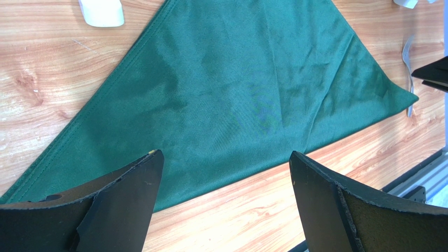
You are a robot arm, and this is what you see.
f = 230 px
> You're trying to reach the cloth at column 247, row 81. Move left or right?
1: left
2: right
2: right
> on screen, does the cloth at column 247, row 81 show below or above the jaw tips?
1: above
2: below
1: above
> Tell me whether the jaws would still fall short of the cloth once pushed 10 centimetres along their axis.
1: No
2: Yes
2: Yes
